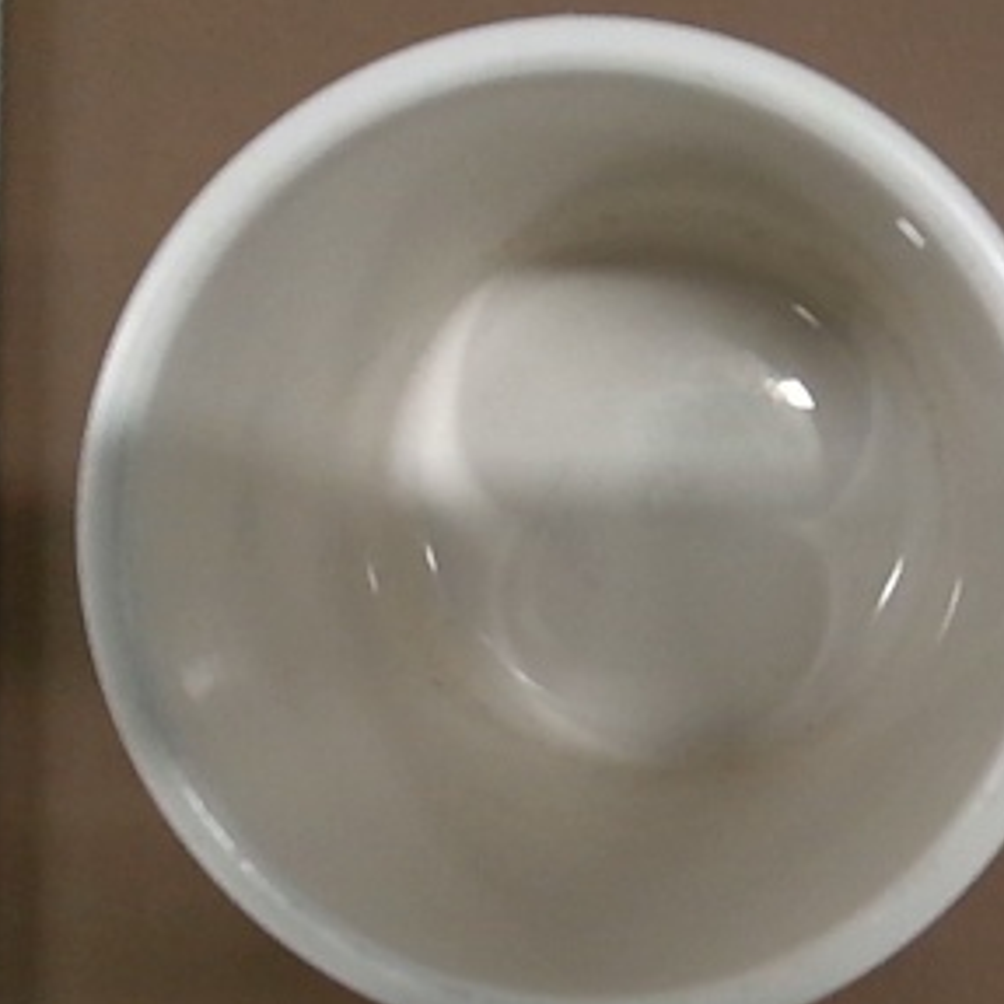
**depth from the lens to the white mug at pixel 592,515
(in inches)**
7.6 inches

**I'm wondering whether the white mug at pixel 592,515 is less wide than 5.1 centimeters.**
no

